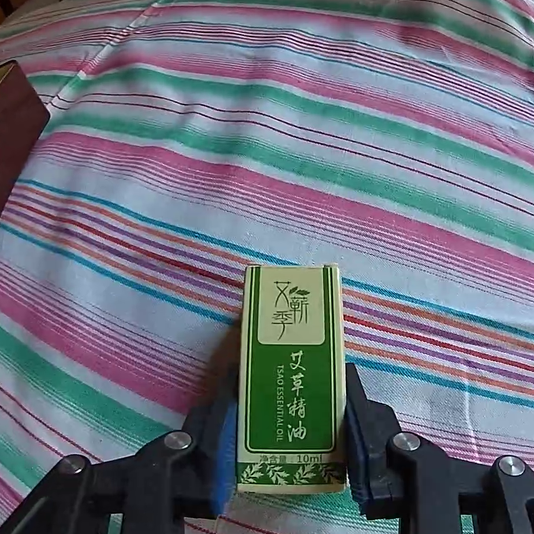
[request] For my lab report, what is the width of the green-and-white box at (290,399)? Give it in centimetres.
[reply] Approx. 3.0 centimetres.
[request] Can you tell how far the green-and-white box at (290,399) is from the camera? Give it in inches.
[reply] Approx. 3.8 inches.
